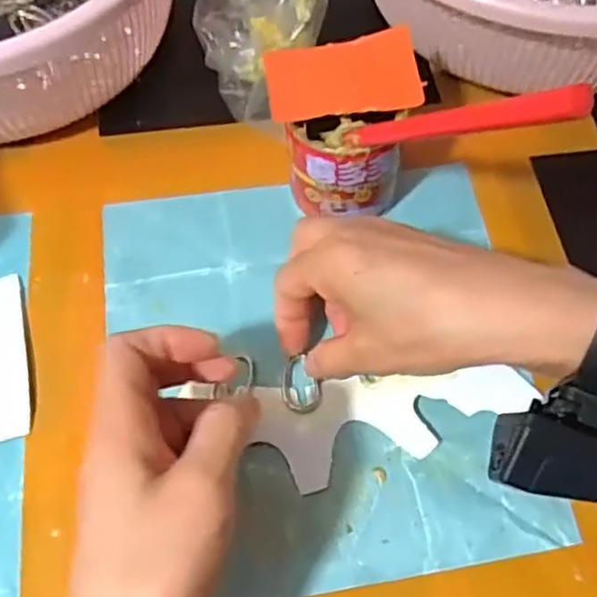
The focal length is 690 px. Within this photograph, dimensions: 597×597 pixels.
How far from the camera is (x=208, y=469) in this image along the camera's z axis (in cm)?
24.1

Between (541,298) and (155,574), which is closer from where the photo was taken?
(155,574)

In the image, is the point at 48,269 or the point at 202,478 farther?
the point at 48,269

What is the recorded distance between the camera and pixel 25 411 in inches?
14.18

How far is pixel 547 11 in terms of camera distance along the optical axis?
36.7 centimetres

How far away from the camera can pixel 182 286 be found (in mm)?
394

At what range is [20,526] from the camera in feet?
1.091

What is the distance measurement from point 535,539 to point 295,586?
11.5cm

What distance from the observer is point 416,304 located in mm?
272

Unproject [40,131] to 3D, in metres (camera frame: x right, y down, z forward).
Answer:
(-0.166, -0.108, 0.454)

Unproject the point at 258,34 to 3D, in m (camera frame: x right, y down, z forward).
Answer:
(-0.024, -0.163, 0.431)

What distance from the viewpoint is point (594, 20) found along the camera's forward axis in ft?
1.199

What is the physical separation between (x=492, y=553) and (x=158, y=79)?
1.167 ft

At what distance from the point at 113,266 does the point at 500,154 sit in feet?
0.797

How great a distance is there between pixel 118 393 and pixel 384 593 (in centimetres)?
15.4

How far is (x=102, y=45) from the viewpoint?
452mm

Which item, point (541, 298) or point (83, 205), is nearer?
point (541, 298)

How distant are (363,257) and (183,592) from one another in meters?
0.144

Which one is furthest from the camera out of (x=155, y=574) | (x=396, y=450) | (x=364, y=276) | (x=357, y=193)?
(x=357, y=193)

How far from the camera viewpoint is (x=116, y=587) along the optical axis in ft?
0.727

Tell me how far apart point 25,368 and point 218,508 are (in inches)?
7.18

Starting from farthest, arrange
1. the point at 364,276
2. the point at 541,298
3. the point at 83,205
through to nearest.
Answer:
1. the point at 83,205
2. the point at 364,276
3. the point at 541,298

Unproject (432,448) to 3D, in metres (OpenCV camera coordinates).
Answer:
(0.067, 0.075, 0.342)
